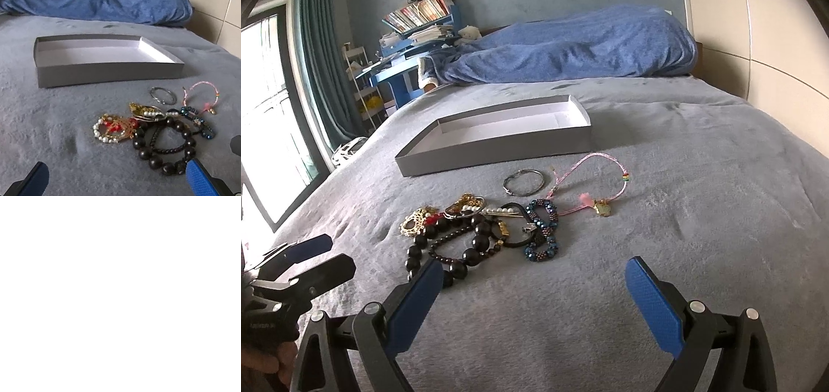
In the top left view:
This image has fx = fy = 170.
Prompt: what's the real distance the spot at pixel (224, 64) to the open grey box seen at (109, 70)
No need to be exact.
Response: Somewhere around 515 millimetres.

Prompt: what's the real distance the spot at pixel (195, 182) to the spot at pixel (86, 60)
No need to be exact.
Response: Somewhere around 324 millimetres.

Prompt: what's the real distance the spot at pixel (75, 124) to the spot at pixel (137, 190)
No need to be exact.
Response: Somewhere around 107 millimetres.

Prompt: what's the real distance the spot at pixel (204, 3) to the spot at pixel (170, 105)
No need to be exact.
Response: Somewhere around 1791 millimetres.

